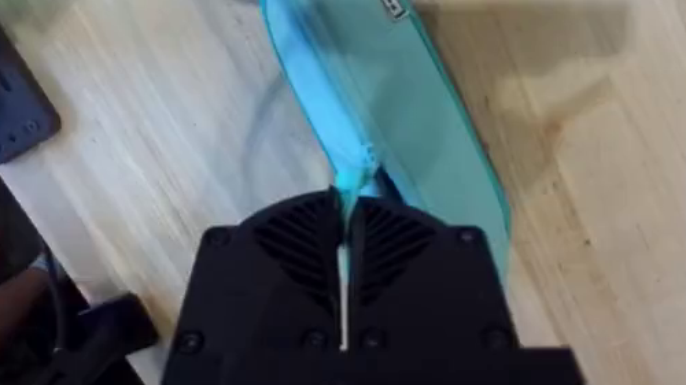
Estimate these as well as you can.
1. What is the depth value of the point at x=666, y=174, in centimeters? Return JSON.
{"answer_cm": 31.1}
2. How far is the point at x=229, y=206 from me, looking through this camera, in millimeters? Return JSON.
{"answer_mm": 359}
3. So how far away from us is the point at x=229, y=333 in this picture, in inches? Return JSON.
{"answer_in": 4.8}
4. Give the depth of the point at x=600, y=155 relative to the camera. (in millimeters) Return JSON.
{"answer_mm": 312}
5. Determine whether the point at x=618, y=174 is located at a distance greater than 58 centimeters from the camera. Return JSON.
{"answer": false}
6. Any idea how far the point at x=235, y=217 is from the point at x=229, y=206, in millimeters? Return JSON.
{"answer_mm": 9}
